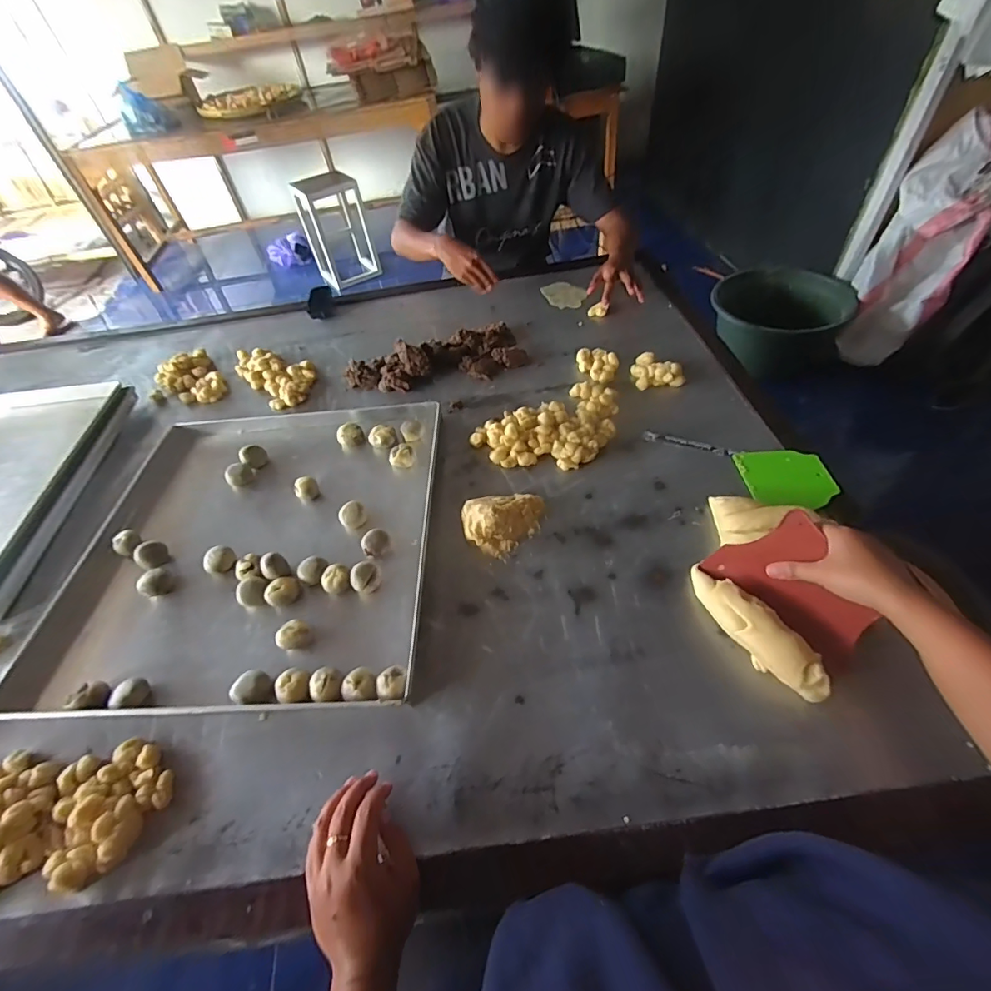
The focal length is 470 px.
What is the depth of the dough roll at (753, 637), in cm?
52.2
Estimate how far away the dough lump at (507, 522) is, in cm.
65.9
